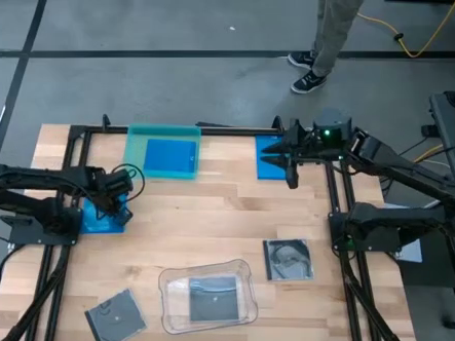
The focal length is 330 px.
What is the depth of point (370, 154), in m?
0.703
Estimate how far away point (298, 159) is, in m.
0.802
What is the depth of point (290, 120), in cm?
83.8
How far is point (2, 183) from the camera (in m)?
0.695
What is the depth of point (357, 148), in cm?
72.1
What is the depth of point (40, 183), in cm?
75.0
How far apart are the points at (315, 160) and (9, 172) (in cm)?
70.1
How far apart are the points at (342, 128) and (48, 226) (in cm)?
80.4
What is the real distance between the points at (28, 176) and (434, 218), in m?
0.928
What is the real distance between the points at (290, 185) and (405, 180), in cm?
24.0
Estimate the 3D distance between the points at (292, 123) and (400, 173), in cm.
26.9
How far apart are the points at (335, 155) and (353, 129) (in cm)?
6.9
